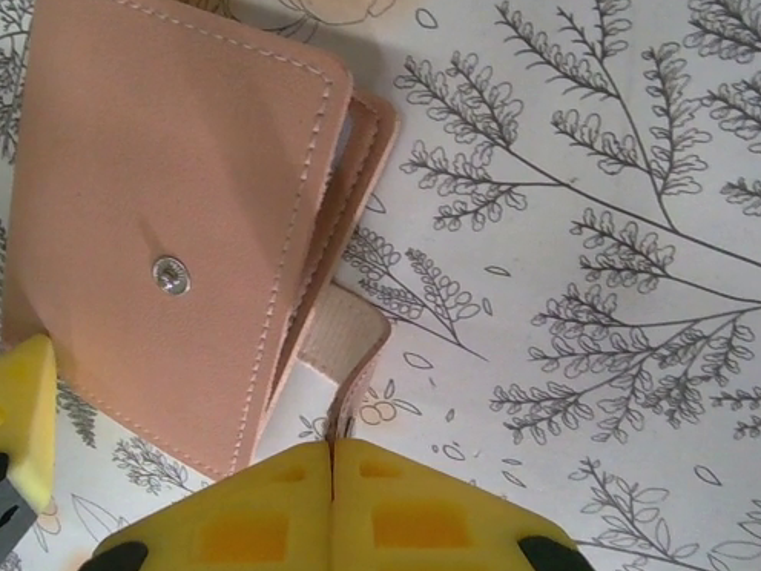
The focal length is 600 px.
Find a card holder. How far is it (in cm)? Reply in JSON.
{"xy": [198, 175], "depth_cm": 11.6}
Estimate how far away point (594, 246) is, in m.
0.113
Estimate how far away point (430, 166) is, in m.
0.119
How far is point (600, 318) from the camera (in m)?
0.117
